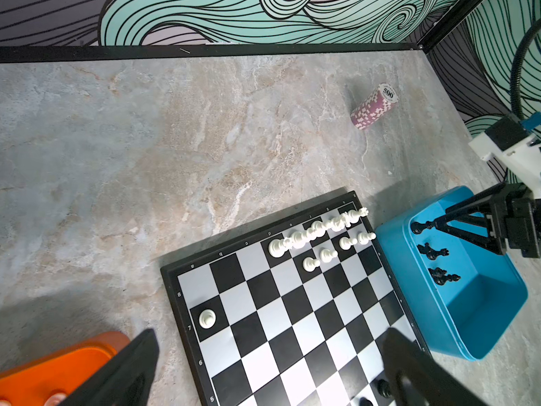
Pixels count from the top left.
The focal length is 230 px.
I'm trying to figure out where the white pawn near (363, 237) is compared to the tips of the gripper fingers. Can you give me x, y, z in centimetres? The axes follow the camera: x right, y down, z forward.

(13.1, -0.9, 23.1)

